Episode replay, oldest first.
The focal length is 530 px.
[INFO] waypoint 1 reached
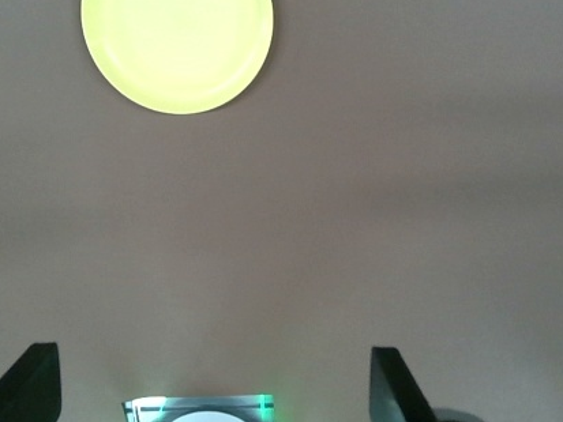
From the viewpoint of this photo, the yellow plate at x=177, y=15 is 502 millimeters away.
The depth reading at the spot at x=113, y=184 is 575 millimeters.
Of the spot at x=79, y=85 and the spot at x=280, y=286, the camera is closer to the spot at x=79, y=85.
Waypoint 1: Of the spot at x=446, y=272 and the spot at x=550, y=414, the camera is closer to the spot at x=446, y=272.
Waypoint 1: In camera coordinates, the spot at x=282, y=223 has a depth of 604 millimeters.
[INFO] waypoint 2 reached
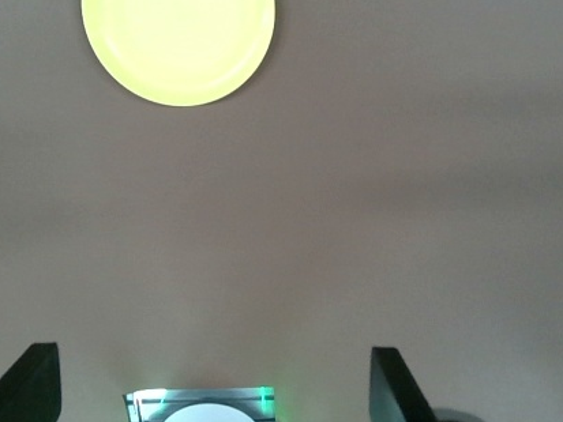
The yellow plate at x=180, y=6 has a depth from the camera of 497 millimeters.
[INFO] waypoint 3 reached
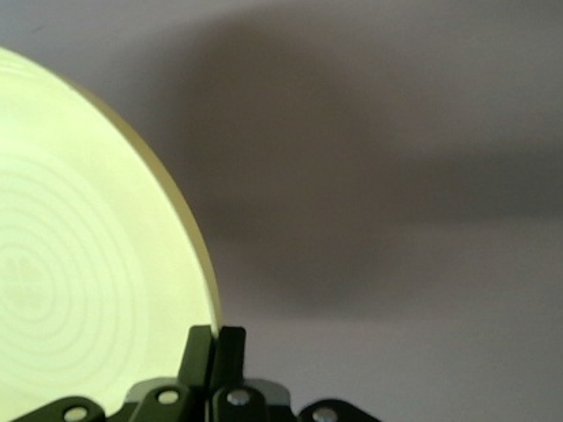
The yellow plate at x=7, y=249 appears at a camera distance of 221 millimeters.
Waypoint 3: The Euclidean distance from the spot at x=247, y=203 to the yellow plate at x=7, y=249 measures 131 millimeters.
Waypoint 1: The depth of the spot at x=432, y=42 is 528 millimeters.
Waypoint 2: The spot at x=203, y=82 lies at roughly 528 millimeters from the camera.
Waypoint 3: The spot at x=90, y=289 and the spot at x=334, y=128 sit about 142 millimeters from each other.
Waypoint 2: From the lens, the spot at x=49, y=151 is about 556 millimeters away.
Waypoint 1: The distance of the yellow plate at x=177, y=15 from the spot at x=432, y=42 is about 257 millimeters.
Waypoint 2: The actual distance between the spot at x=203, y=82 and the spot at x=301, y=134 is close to 117 millimeters.
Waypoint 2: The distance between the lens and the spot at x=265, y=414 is 725 millimeters.
